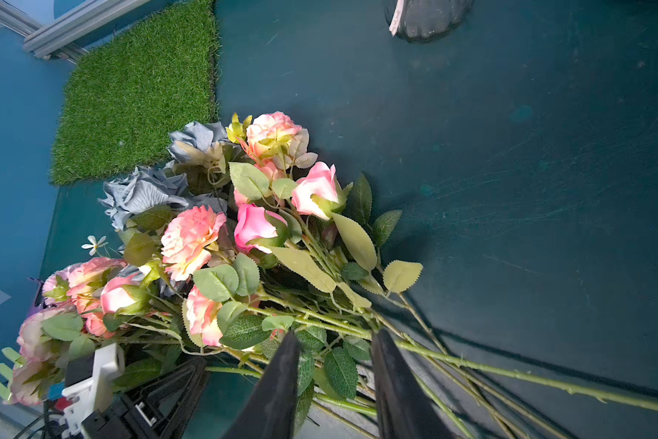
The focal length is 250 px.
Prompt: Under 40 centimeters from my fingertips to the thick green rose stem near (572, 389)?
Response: yes

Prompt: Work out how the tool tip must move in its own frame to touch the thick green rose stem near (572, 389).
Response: right by 19.4 centimeters / down by 12.8 centimeters / forward by 6.0 centimeters

